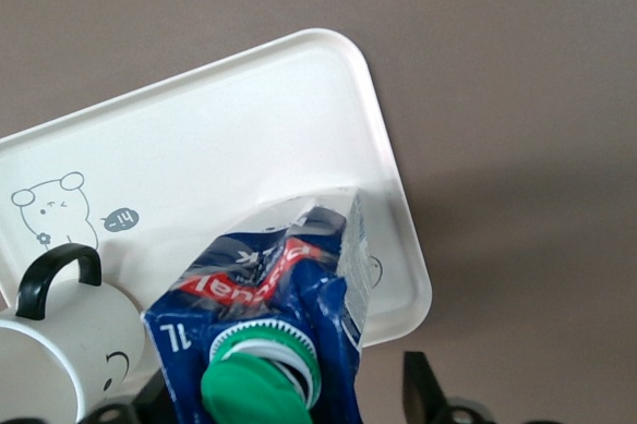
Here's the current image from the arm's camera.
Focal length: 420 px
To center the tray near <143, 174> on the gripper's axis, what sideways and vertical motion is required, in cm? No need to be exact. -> The alignment correction needed for the tray near <143, 174> in the gripper's frame is 12 centimeters to the left and 7 centimeters up.
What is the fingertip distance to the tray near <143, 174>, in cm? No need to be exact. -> The tray near <143, 174> is 21 centimeters away.
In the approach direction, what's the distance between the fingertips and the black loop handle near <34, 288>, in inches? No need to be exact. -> Roughly 3 inches ahead of the tips.
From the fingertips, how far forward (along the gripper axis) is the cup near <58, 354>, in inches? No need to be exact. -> I'd say 3 inches.
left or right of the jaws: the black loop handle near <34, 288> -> Looks like left.
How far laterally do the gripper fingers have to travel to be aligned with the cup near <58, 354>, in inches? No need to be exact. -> Roughly 6 inches to the left for the cup near <58, 354>.
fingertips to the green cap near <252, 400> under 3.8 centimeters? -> no
